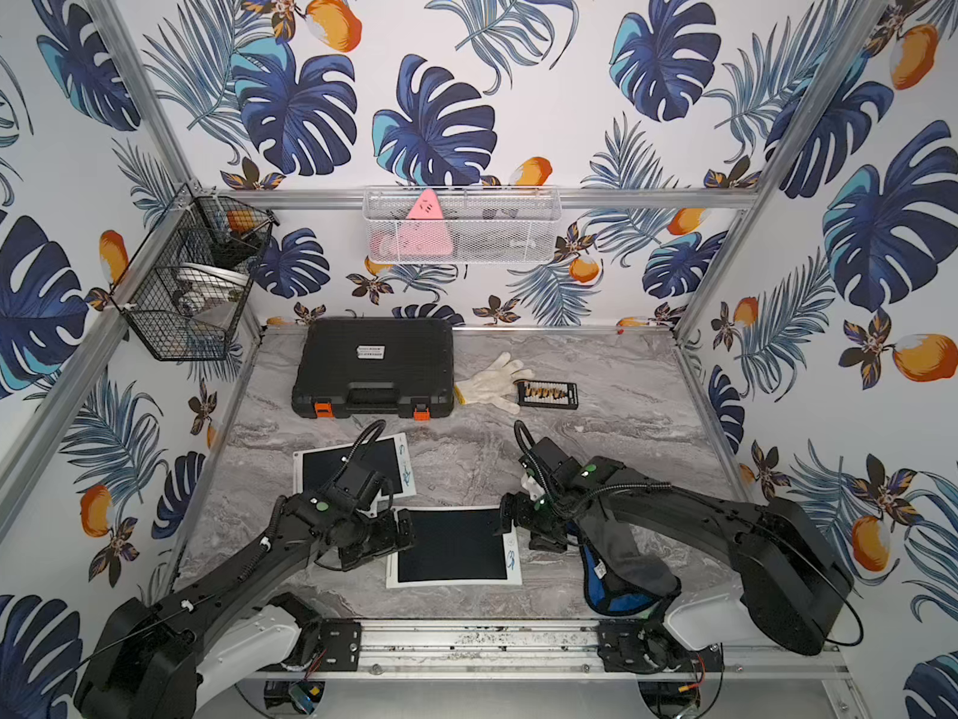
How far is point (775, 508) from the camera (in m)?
0.471
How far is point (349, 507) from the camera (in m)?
0.650
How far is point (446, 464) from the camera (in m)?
0.990
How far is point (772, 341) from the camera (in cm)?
92.7
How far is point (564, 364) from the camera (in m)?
1.172
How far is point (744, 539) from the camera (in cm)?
46.0
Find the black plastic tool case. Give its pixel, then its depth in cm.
(367, 366), 108.2 cm
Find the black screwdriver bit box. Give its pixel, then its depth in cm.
(564, 395), 108.1 cm
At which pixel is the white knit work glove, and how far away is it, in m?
(496, 384), 1.121 m
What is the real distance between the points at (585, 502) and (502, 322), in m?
0.738
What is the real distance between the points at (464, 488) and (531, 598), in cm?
24.6
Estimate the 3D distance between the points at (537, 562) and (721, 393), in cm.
65.0
